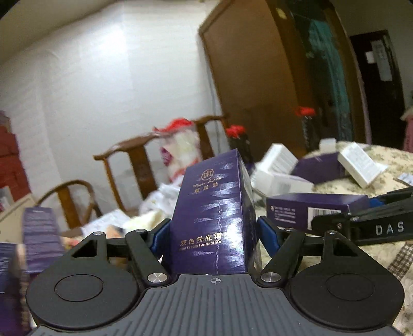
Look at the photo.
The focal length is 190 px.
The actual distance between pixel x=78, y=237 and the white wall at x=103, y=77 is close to 115.0 cm.
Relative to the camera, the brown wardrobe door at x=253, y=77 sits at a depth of 106.2 cm.
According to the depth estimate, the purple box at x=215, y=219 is 11.8 cm from the camera.
